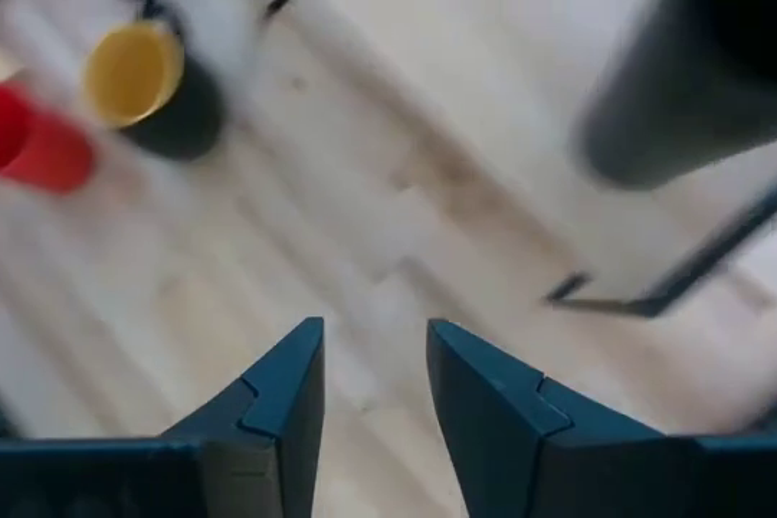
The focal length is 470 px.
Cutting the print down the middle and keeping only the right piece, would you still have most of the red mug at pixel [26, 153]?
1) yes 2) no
2
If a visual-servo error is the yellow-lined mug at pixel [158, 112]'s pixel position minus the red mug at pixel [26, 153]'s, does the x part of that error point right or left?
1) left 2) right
2
